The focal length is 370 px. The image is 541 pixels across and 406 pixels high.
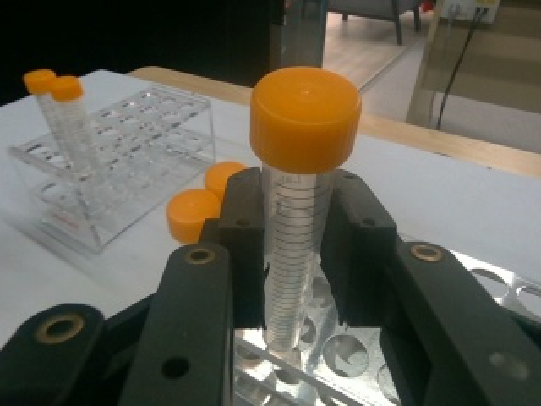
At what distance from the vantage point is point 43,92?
263 millimetres

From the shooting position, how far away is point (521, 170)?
0.423 metres

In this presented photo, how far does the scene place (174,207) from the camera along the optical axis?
0.455 feet

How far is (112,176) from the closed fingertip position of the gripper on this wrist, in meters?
0.215

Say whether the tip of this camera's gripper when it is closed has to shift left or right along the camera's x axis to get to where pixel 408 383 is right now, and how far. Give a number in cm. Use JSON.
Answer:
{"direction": "right", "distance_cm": 2.0}

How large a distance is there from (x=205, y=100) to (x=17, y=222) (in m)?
0.200

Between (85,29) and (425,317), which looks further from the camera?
(85,29)

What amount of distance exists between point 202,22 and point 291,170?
1.436 meters

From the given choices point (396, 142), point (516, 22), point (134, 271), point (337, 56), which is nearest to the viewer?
point (134, 271)

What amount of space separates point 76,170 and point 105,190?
27mm

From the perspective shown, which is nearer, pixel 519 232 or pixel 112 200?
pixel 112 200

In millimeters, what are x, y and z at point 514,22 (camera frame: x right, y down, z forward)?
(809, -597, 1222)

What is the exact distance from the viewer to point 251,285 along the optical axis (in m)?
0.082

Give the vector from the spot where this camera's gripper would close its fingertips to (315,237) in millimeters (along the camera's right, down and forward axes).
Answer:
(4, 0, -20)

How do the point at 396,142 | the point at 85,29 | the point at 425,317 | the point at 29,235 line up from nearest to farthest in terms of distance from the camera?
the point at 425,317
the point at 29,235
the point at 396,142
the point at 85,29

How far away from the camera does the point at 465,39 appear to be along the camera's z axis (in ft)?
4.306

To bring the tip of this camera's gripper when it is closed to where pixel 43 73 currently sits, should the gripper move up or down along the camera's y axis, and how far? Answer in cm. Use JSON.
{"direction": "up", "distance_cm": 10.4}

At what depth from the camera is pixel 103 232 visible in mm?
286

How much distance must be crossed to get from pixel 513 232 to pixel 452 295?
306 mm

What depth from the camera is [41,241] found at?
11.81 inches

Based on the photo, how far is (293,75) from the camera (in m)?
0.070

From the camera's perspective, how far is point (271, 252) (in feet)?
0.316

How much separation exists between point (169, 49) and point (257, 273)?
1.399 metres

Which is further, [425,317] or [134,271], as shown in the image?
[134,271]

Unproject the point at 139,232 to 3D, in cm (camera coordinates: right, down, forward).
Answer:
(-11.1, 2.5, 30.9)

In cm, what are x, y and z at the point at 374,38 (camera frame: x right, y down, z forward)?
(96.1, -152.4, 339.9)

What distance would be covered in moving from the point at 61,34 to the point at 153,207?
93.5cm
